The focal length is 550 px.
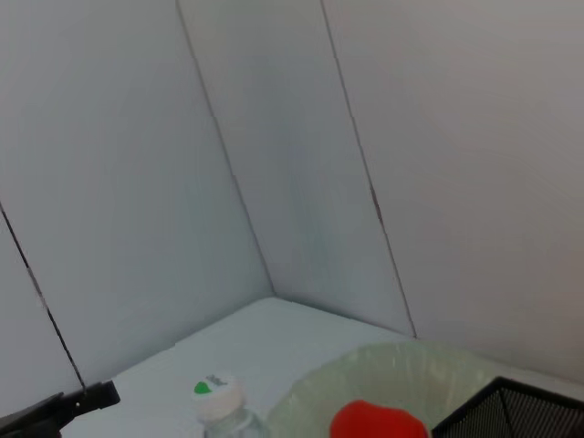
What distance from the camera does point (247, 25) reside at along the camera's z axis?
2.492 ft

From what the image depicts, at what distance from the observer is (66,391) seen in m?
0.86

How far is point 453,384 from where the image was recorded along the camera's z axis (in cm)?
54.0

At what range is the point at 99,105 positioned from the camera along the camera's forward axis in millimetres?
859

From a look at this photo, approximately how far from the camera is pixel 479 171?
516mm

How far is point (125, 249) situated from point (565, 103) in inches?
26.91

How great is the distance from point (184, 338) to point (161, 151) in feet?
1.05

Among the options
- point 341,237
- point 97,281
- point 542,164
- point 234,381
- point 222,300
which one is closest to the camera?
point 234,381

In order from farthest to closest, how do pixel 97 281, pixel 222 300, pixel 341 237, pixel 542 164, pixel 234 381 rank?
1. pixel 222 300
2. pixel 97 281
3. pixel 341 237
4. pixel 542 164
5. pixel 234 381

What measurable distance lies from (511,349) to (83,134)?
66.6 centimetres

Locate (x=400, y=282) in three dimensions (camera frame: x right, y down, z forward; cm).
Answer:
(12.7, 7.7, 68.6)

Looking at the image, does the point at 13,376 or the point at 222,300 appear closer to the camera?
the point at 13,376

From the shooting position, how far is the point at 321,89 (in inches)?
26.42

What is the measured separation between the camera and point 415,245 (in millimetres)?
632

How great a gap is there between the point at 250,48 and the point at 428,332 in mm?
451

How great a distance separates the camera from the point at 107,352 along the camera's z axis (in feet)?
2.91

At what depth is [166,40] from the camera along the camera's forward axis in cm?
90.7

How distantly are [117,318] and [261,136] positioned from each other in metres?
0.37

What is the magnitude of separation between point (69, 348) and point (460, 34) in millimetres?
715

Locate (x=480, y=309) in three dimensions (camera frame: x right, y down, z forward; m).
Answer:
(0.192, 0.094, 0.585)

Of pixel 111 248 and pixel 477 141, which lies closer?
pixel 477 141

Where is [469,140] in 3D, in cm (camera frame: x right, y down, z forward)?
(15.8, -7.3, 51.3)
